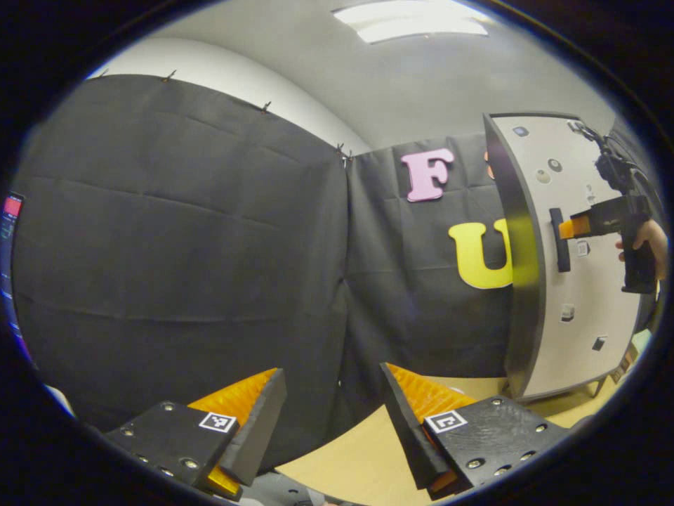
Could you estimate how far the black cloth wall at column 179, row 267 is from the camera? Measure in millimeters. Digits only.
529
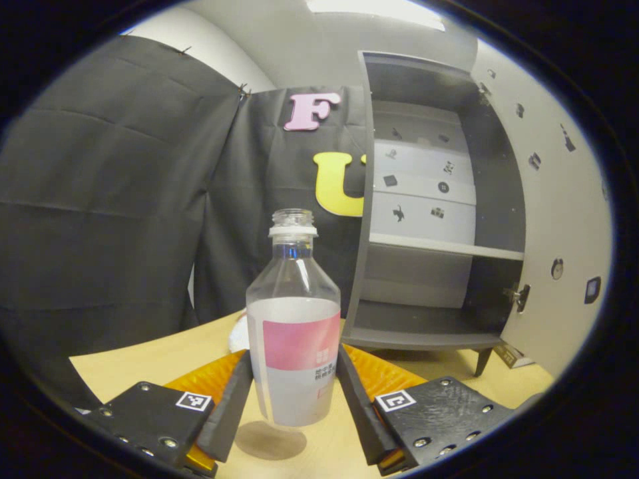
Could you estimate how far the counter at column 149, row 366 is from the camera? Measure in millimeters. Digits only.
260
